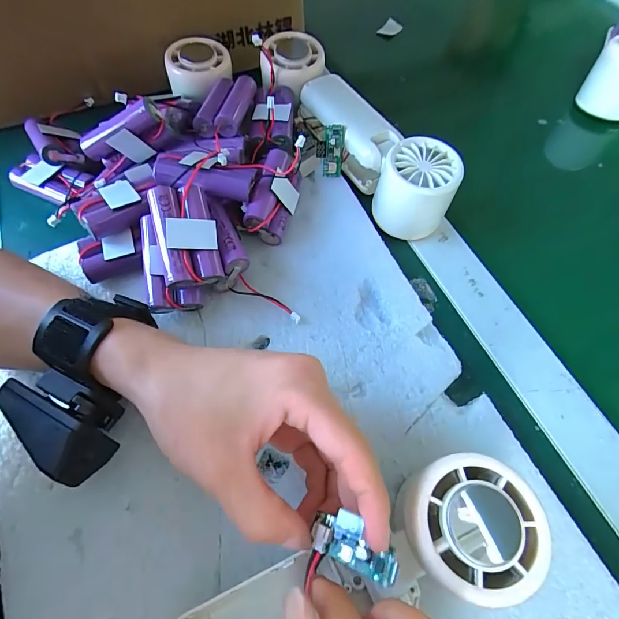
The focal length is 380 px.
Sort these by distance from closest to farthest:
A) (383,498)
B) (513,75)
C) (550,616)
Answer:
1. (383,498)
2. (550,616)
3. (513,75)

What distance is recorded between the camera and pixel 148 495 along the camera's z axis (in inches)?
8.35

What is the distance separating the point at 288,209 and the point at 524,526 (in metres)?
0.234

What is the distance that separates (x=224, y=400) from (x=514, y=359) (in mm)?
201

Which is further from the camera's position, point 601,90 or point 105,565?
point 601,90

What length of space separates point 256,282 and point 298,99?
0.599ft

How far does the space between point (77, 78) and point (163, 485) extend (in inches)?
14.55

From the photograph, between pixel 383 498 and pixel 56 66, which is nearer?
pixel 383 498

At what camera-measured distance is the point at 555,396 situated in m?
0.246

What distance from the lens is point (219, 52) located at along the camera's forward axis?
1.096 ft

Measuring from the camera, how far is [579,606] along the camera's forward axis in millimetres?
187

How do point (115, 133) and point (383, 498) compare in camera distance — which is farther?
point (115, 133)

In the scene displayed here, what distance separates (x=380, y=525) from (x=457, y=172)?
225 millimetres

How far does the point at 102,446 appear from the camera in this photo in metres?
0.201

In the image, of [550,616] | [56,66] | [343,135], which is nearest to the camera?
[550,616]

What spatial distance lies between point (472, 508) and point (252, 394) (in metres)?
0.105

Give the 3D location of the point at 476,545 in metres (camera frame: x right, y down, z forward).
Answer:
(0.068, 0.097, 0.156)

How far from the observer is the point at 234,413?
0.523 ft

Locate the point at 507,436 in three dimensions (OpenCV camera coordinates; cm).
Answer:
(11.7, 7.5, 22.5)

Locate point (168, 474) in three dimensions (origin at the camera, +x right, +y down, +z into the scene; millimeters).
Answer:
(-80, 94, 217)

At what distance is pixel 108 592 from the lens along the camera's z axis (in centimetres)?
19.2

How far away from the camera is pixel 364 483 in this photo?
151mm

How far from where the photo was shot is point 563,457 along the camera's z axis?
0.230 m
